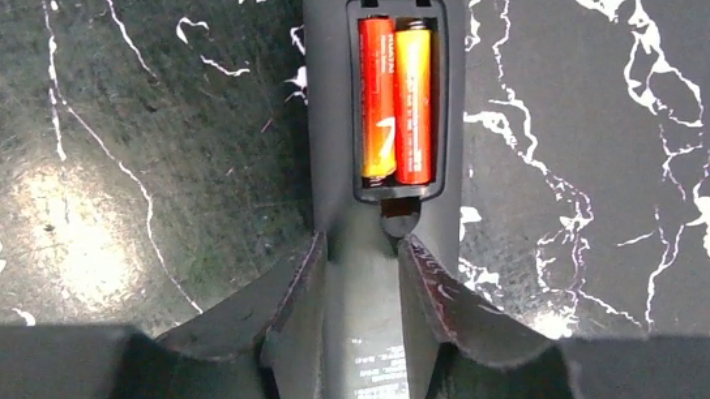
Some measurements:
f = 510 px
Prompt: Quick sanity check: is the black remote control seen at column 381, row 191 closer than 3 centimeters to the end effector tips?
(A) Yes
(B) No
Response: (A)

